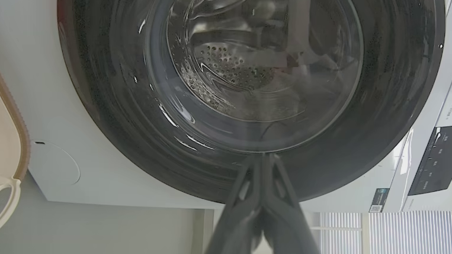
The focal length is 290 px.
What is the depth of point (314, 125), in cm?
47.0
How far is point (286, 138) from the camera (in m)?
0.493
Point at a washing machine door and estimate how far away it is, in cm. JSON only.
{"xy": [109, 106], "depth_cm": 41.9}
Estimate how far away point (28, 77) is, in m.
0.436
